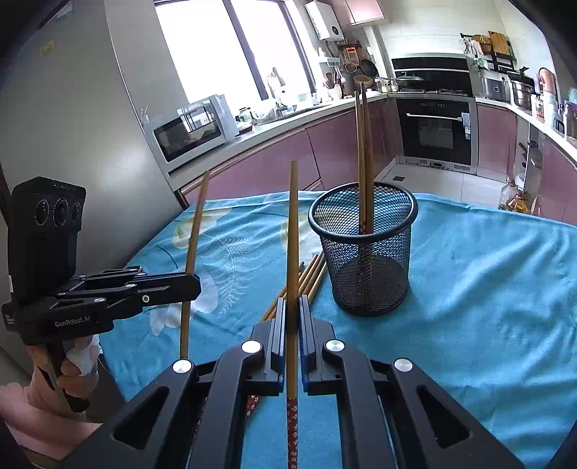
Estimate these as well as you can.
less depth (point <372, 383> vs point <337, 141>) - Point <372, 383>
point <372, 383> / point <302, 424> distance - 4.9 in
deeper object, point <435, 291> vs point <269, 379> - Point <435, 291>
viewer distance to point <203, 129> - 32.8 in
